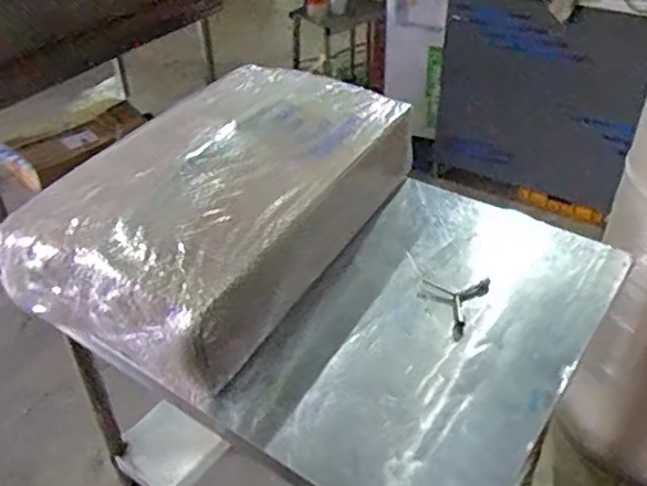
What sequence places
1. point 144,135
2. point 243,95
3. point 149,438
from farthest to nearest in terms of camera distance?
point 149,438 > point 243,95 > point 144,135

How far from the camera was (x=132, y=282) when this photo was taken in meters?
0.972

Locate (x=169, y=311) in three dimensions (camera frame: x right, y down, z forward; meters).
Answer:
(-0.226, 0.101, 0.954)

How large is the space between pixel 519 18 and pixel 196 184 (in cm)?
177.5

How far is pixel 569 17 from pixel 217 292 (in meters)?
1.861

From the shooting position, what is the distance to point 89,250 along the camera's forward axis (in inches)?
39.80

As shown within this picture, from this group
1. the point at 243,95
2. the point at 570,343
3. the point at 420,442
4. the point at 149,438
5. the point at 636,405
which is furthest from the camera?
the point at 149,438

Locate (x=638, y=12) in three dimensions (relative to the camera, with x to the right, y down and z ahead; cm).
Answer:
(100.0, -73.0, 208.0)

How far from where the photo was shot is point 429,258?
1315mm

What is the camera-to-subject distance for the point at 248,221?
42.28 inches

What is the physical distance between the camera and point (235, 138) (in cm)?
124.8

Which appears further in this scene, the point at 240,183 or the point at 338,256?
the point at 338,256

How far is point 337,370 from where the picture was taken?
106.7cm

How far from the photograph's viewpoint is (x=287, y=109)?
1.327 metres

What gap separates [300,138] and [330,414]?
20.96 inches

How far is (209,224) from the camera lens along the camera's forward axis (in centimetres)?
105.5

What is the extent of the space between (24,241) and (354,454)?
0.634 metres

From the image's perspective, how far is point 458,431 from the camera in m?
1.017

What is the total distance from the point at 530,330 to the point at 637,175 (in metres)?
0.578

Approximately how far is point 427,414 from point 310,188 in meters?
0.434

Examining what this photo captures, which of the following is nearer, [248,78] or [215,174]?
[215,174]

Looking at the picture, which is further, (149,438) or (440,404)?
(149,438)

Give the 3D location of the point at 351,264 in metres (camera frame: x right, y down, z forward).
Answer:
(0.056, 0.042, 1.320)
